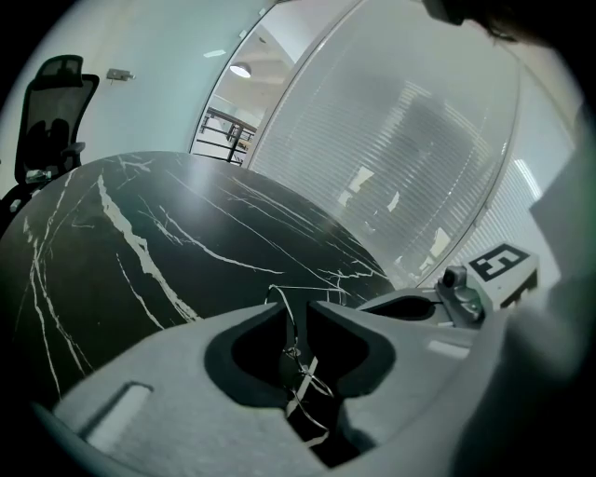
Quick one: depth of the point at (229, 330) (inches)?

2.4 inches.

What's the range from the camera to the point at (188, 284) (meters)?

0.109 meters.

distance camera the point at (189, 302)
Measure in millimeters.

98 millimeters.

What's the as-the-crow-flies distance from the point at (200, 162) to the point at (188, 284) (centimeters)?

40.9 centimeters.

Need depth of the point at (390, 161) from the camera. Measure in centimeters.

47.5 centimeters.

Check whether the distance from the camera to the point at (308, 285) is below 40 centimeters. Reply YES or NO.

YES.

